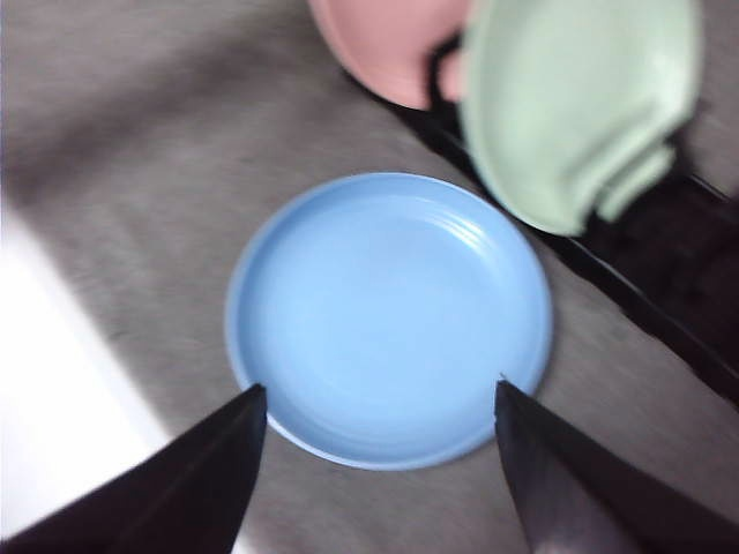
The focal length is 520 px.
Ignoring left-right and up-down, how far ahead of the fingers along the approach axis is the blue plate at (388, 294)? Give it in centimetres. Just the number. 21.8
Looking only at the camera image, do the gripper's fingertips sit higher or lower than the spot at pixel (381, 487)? higher
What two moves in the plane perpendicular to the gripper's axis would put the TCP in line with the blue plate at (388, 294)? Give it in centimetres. 0.6 right, 6.7 down
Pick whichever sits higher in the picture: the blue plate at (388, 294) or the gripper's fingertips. the blue plate at (388, 294)
